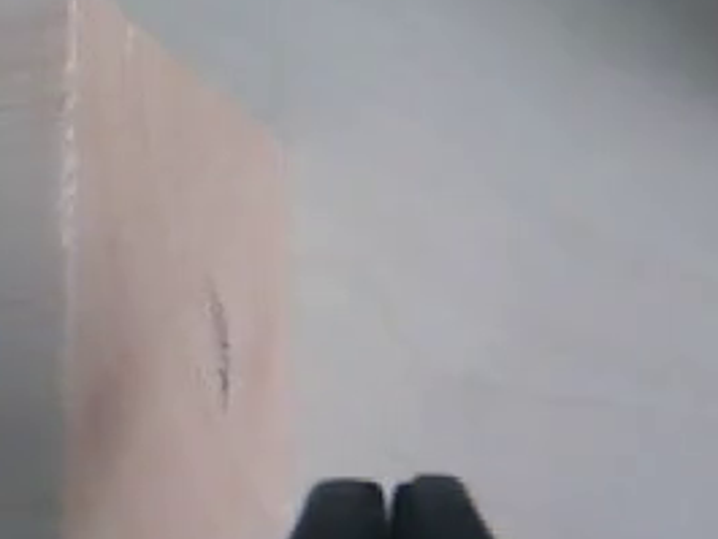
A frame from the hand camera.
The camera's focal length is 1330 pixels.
Farther one, pixel (x=14, y=464) or pixel (x=272, y=396)? pixel (x=272, y=396)
From the camera, how far is pixel (x=304, y=250) in cm? Just the number. 23.8
depth from camera for pixel (x=570, y=69)
Answer in cm. Just the number. 23.1
I'm wondering how far pixel (x=291, y=125) is from pixel (x=272, y=396). Answer in cm. Just the number. 5.0
Give the depth of pixel (x=109, y=426) relative to the camera. Answer in cm. Just the number. 16.4
How much distance separates the camera from pixel (x=134, y=396) in cm? Just the number. 17.2
